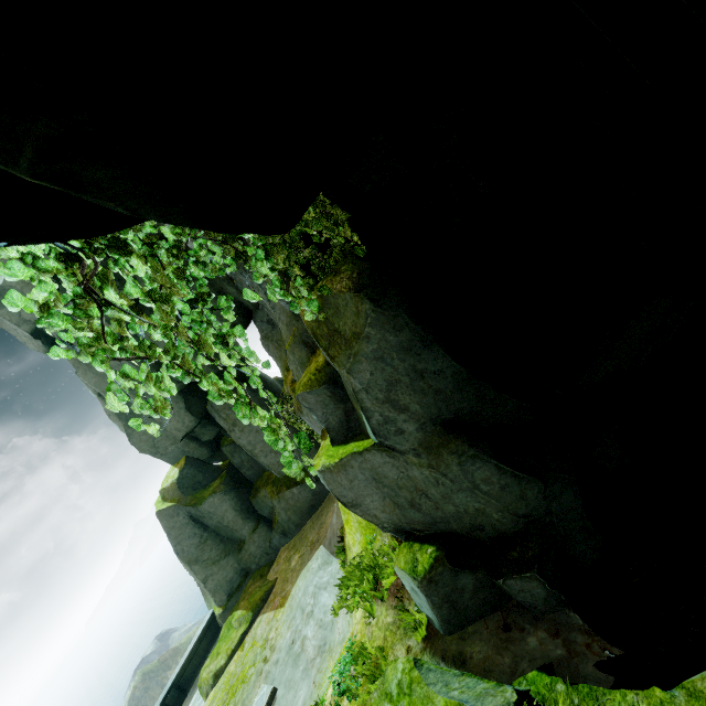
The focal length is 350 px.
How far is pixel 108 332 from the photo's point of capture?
2.85 metres

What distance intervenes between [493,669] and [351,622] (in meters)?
4.83

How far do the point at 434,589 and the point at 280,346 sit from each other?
8.06 metres

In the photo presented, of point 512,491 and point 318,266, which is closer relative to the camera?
point 512,491

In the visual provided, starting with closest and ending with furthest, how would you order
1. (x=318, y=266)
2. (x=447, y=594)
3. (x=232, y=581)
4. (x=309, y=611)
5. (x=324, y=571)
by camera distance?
(x=447, y=594) < (x=318, y=266) < (x=309, y=611) < (x=324, y=571) < (x=232, y=581)

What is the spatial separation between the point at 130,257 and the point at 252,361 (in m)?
1.60

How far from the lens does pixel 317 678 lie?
7852 mm

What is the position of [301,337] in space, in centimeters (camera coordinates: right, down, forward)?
(-102, -32, 702)

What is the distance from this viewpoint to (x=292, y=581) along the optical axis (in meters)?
12.3

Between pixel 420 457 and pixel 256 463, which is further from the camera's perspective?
pixel 256 463

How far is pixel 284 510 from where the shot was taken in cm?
1528

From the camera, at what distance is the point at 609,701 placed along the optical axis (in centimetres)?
336

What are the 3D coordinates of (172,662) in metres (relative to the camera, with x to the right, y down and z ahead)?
(-21.59, 37.03, 42.25)

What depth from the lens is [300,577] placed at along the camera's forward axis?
11984 millimetres

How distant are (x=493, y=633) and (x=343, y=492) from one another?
266 cm

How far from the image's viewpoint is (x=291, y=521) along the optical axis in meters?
15.2

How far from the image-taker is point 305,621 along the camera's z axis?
991 cm

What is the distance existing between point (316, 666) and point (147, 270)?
9479 mm

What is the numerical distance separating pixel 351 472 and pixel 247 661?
33.7ft

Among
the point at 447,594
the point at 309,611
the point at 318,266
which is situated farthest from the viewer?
the point at 309,611

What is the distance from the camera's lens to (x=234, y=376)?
329cm

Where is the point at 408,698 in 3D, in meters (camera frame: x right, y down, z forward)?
(0.67, 4.13, 4.22)

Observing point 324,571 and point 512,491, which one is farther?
point 324,571
